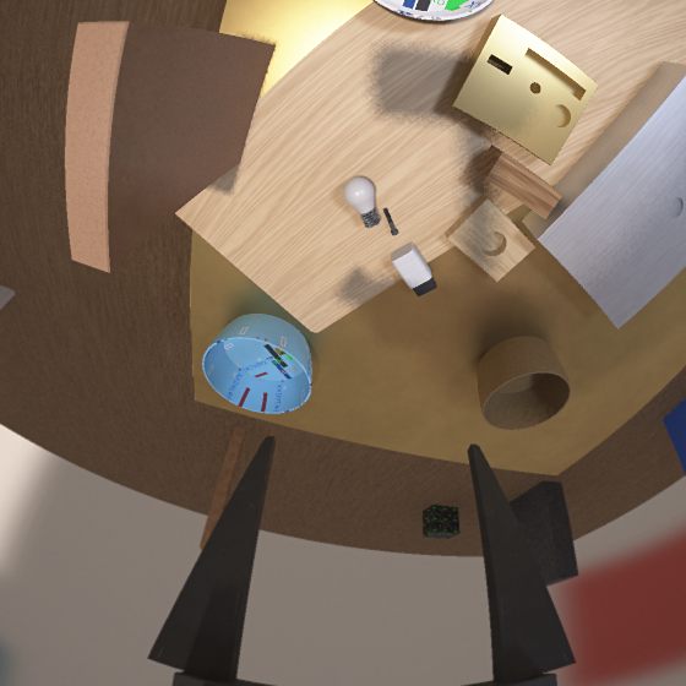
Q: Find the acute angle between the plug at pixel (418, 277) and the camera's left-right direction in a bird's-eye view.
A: 53°
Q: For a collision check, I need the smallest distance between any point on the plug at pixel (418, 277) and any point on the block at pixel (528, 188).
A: 3 in
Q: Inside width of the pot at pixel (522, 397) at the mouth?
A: 4 in
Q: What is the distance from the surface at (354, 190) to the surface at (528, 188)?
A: 5 in
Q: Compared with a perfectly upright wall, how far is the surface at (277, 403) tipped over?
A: 7°
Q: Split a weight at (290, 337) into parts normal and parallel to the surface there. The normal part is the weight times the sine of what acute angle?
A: 12°
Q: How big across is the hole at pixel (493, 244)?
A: 1 in
